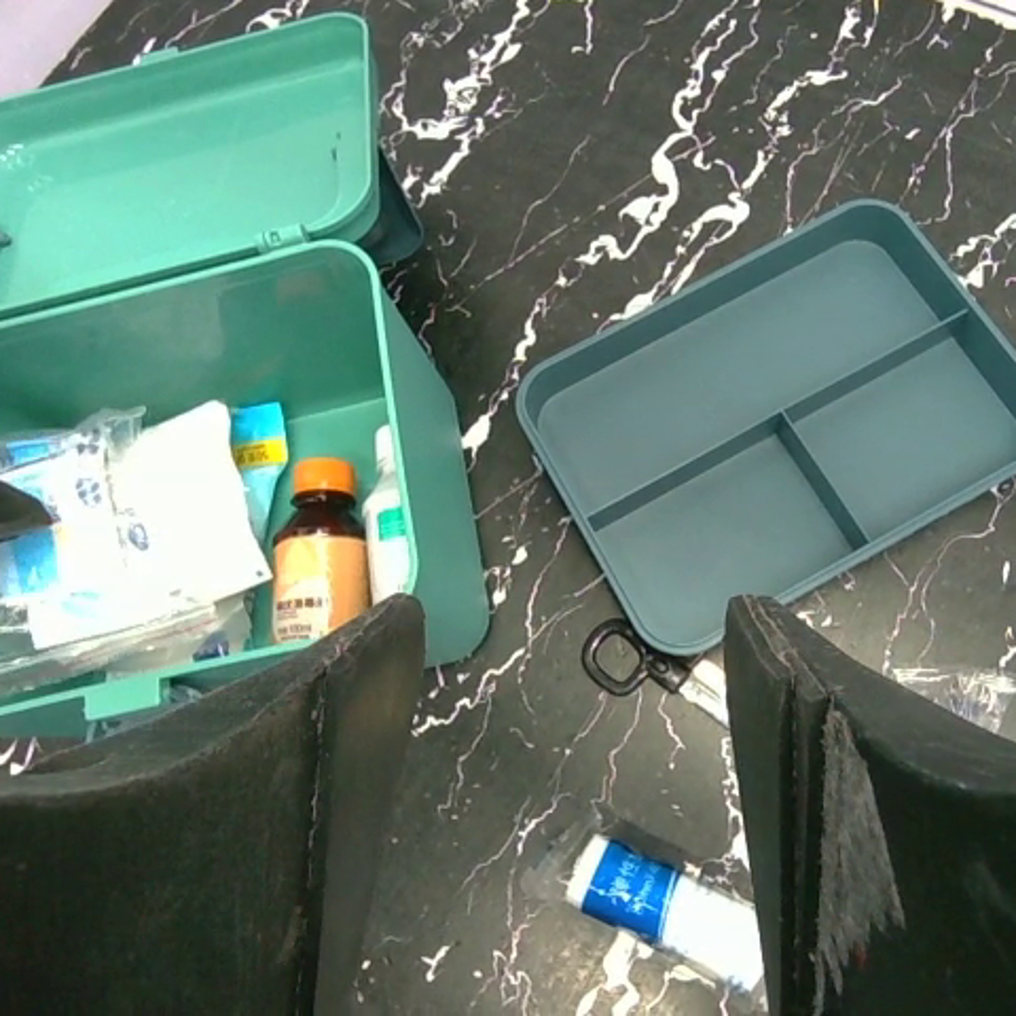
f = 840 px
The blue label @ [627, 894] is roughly 3.2 cm across.
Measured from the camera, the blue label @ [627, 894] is 33.1 cm away.
